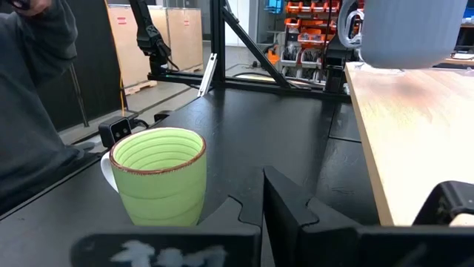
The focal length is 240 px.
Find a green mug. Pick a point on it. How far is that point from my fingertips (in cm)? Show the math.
Where the fingertips would meet: pixel (261, 175), depth ≈ 10.9 cm
Green mug: pixel (158, 176), depth ≈ 21.0 cm
Ahead = object depth − fingertip depth = 21.0 − 10.9 = 10.1 cm
Right of the fingertips ≈ -7.9 cm
Down from the fingertips ≈ 1.9 cm
Distance = √(ahead² + right² + down²) = √(10.1² + (-7.9)² + 1.9²) = 13.0 cm
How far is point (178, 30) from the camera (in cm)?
334.5
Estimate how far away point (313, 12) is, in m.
1.79
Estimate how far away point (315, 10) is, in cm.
175.7
